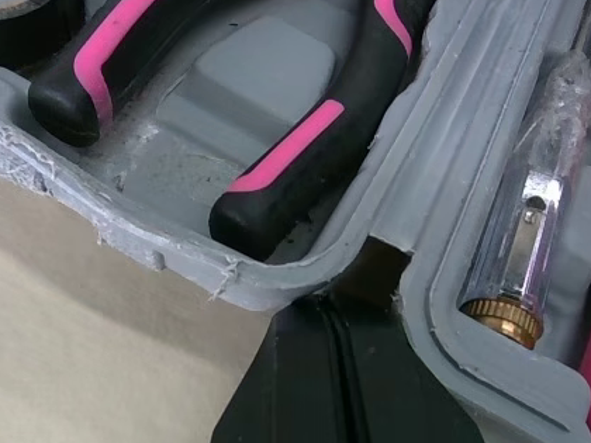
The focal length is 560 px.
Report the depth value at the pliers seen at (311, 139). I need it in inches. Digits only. 3.8
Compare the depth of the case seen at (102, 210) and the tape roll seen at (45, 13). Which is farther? tape roll
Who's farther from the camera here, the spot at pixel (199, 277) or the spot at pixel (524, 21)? spot at pixel (524, 21)
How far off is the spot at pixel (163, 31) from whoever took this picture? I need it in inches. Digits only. 4.1
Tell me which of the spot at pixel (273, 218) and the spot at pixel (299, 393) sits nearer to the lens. spot at pixel (299, 393)
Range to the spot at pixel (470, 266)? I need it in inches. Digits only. 3.9
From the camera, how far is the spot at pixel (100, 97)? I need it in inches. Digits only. 3.6
